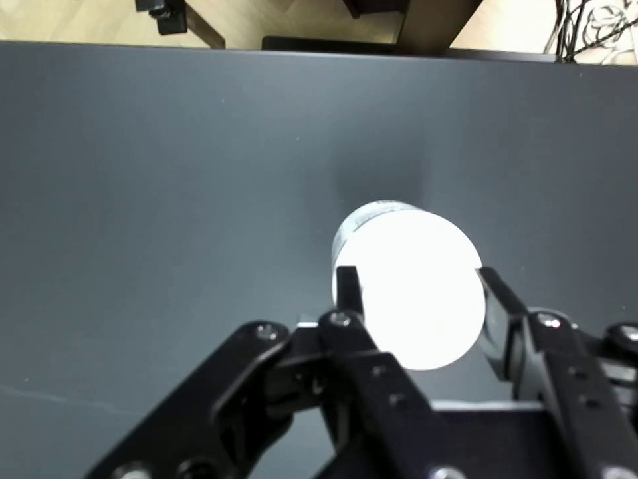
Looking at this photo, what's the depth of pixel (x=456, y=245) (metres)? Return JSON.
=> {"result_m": 0.175}
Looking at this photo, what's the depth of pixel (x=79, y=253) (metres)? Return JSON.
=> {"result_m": 0.332}
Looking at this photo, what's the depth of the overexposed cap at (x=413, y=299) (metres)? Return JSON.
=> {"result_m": 0.172}
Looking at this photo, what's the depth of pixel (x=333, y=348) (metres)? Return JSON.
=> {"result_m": 0.113}
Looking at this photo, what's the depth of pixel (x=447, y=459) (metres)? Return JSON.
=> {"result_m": 0.072}
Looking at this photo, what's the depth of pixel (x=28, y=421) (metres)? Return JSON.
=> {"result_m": 0.356}
